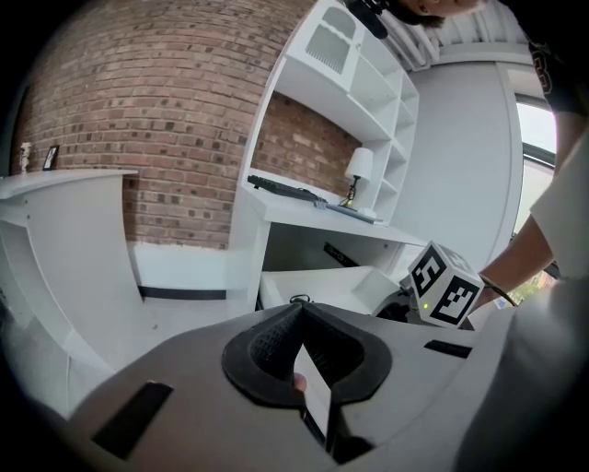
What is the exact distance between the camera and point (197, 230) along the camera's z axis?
66.5 cm

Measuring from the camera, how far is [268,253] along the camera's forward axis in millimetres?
817

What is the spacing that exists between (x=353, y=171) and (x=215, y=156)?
73.1 centimetres

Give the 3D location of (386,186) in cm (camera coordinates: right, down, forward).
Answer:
(58.1, -31.5, 81.4)

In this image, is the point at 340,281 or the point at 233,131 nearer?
the point at 340,281

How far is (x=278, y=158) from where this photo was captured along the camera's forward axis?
719 mm

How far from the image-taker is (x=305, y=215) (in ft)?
0.50

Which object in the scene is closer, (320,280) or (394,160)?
(320,280)

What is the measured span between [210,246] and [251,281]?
2.316 feet

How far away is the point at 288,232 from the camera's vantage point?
825 millimetres

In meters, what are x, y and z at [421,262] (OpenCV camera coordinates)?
(0.163, 0.038, 0.149)

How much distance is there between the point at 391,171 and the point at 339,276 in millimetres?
1012

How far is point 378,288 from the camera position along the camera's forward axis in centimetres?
35.9

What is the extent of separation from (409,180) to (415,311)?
122.5 cm

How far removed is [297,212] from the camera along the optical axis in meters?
0.15

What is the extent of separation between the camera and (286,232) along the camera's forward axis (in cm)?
82.1

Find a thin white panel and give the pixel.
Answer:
[315,388]

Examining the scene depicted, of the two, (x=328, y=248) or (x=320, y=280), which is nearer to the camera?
(x=320, y=280)
